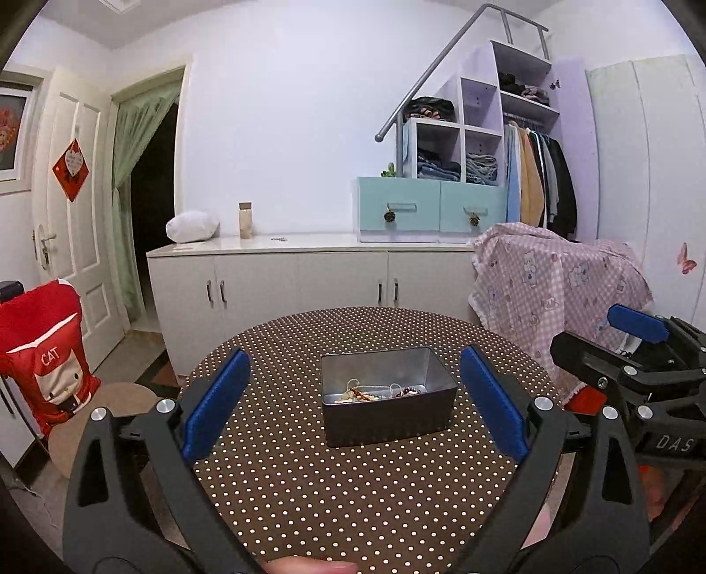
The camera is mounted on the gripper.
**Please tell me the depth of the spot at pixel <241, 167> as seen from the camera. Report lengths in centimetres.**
The depth is 141.2 cm.

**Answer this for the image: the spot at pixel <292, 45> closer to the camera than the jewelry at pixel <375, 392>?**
No

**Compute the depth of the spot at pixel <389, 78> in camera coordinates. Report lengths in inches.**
Its depth is about 51.9 in.

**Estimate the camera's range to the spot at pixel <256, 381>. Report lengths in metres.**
About 0.358 m.

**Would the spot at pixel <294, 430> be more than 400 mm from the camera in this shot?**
No

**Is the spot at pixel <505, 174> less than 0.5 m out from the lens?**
No

